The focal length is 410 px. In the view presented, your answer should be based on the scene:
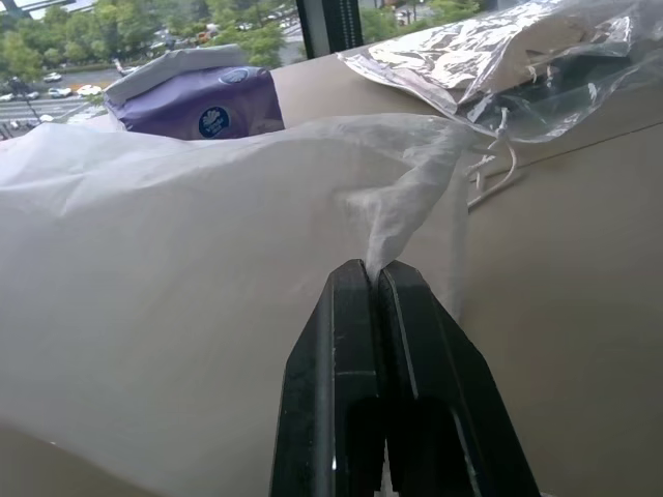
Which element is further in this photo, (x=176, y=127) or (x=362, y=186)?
(x=176, y=127)

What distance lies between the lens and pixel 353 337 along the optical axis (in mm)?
67

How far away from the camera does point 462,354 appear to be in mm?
64

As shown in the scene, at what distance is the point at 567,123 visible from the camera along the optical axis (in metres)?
0.285

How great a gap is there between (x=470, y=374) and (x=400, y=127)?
0.085m

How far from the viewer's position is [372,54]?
1.471 feet

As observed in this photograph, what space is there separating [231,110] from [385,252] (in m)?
0.234

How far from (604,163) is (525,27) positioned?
0.525 feet

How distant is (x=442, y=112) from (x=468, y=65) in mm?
49

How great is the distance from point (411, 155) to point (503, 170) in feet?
0.597

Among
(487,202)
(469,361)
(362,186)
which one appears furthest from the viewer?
(487,202)

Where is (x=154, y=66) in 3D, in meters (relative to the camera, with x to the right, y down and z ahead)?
(-0.123, -0.128, 0.282)

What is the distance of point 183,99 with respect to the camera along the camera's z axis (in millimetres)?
268

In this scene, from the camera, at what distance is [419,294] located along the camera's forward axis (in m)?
0.073

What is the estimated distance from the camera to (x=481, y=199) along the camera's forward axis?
10.05 inches

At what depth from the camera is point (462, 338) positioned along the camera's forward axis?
67 mm

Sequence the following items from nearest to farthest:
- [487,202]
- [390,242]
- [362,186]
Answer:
[390,242], [362,186], [487,202]

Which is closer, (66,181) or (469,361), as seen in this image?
(469,361)

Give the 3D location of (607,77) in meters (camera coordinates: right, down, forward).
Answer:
(0.211, -0.132, 0.308)

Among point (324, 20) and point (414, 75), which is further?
point (324, 20)

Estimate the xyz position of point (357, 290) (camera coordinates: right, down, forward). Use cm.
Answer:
(0.5, 0.8, 7.7)

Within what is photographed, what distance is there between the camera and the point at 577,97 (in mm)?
299

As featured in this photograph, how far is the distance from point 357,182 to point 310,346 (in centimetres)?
6.8
